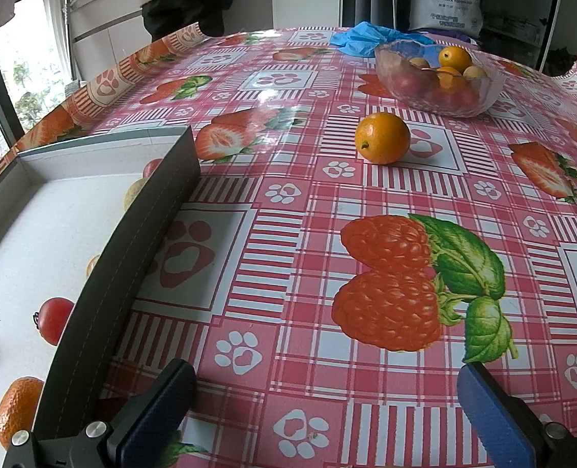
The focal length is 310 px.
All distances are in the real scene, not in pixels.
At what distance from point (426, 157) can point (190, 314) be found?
0.576ft

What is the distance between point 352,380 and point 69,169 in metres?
0.261

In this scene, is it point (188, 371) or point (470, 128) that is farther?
point (470, 128)

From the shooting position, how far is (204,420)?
0.321 feet

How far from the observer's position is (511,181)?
7.00 inches

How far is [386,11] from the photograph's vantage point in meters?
0.924

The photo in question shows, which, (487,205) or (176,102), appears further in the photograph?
(176,102)

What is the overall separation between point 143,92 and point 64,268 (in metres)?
0.290

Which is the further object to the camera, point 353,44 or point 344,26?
point 344,26

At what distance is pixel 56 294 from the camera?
0.138m

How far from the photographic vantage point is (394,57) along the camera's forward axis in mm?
218

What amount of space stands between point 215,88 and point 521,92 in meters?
0.398

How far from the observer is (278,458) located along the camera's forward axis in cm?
8.7

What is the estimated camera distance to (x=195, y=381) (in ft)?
0.340

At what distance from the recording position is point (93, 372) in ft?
0.338

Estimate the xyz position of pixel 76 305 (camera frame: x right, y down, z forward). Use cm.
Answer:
(-8.0, 2.3, 9.6)

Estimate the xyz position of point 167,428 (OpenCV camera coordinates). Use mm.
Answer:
(-39, 57, 77)

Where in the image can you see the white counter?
(103, 17)
